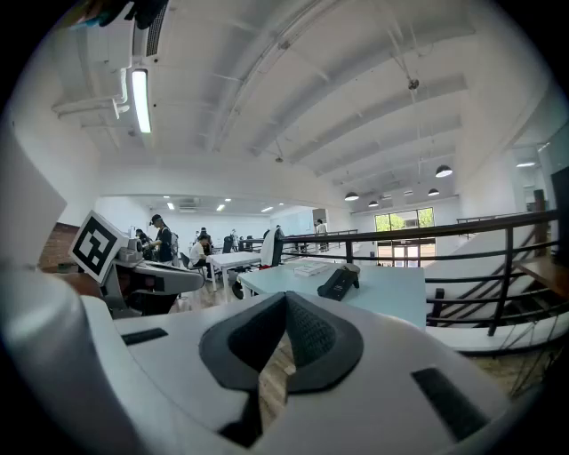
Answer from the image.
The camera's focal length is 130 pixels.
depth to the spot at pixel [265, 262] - 1.75 metres
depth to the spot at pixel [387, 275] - 0.71 metres
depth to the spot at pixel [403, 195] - 4.97 metres
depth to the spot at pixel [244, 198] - 3.89 metres
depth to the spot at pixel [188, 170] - 2.96 metres
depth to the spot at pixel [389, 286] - 0.56 metres
